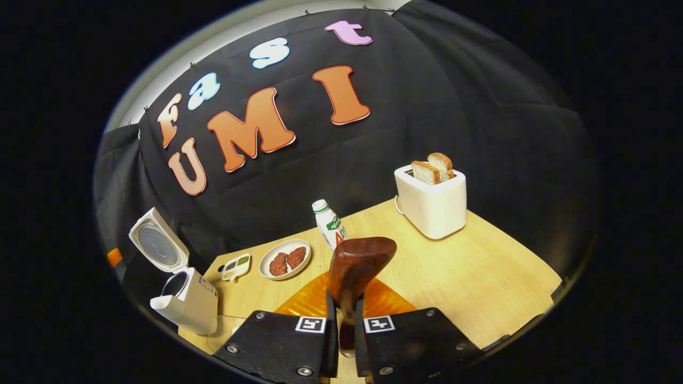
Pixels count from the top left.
The distance between the lens and the wooden spoon at <357, 264> is 8cm.
From where the picture was taken, pixel <332, 278> is about 9cm away.
Looking through the camera, pixel <199, 211> is about 69cm away.
The Euclidean distance from the wooden spoon at <357, 264> to pixel <443, 116> measures 77cm.
From the viewpoint of this photo, pixel <411, 264> is 33cm away.
The camera's distance to pixel <343, 79> comes out to 50cm.
Of pixel <443, 116> and pixel <332, 296>, the one with the larger depth is pixel <443, 116>.
Seen from the camera, pixel <346, 101> lies at a depth of 54cm.
